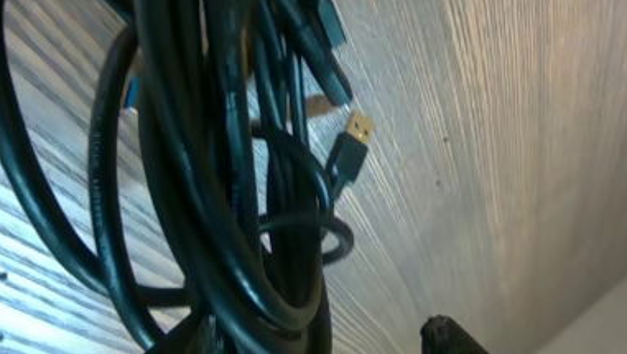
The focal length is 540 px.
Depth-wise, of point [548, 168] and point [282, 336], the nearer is point [282, 336].
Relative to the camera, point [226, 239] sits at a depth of 10.8 centimeters.
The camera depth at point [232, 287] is 11.0 centimeters.
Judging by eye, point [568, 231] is 54.9 centimeters from the camera.
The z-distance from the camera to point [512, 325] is 67.8 centimeters.
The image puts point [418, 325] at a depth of 48.8 centimeters.
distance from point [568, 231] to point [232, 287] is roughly 52.3 centimeters
